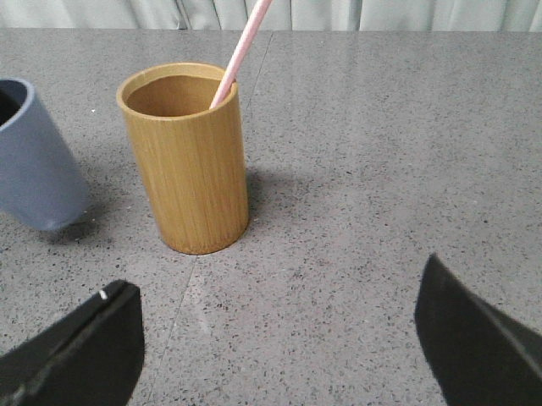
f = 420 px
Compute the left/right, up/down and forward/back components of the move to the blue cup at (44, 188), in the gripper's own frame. 6.9 in to the left, 1.5 in down and 8.0 in forward.
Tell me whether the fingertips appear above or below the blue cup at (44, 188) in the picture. Below.
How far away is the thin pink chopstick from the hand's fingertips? 8.2 in.
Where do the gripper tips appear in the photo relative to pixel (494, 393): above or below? Above.
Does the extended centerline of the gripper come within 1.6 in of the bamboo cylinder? No.
